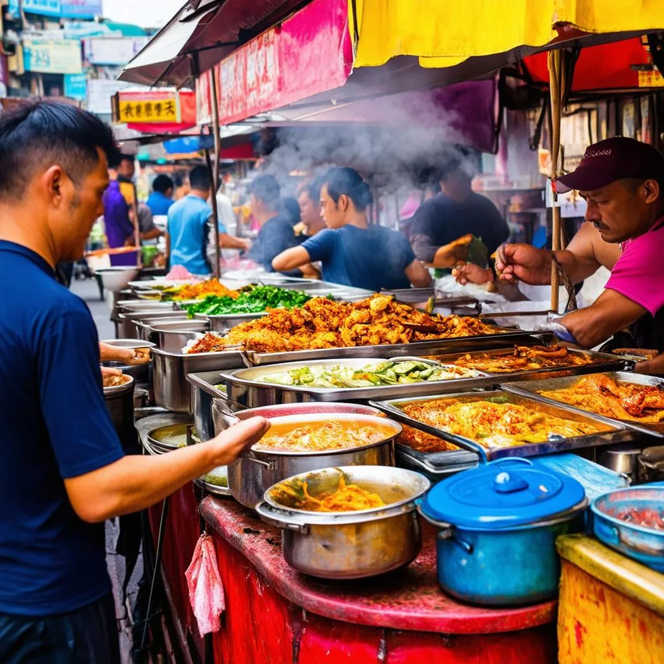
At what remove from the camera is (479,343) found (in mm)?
4055

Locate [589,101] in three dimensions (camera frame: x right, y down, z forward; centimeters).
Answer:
(243, -218, 711)

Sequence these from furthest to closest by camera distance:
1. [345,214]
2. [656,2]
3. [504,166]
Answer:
1. [504,166]
2. [345,214]
3. [656,2]

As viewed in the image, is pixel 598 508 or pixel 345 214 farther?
pixel 345 214

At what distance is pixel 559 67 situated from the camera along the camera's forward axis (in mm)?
4383

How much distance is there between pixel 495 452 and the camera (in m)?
2.29

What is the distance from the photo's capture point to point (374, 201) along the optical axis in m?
11.8

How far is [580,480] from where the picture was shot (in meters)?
2.22

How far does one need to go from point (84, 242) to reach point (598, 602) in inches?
60.1

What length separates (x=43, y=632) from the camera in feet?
6.07

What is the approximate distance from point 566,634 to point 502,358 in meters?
1.98

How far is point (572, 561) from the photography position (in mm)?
1799

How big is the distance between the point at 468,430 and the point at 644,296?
65.1 inches

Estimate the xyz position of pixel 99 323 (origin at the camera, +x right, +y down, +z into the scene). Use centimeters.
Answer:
(-445, -16, 1442)

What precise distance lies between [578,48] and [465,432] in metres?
2.80

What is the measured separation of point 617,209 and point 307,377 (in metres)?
1.94

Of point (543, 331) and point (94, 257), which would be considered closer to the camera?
point (543, 331)

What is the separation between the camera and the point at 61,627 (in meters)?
1.87

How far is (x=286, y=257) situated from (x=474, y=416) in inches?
148

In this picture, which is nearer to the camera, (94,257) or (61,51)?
(94,257)

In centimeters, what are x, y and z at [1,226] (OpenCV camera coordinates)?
(-78, -25, 179)

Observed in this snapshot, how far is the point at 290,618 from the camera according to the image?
215 cm

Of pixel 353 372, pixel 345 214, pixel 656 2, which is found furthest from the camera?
pixel 345 214
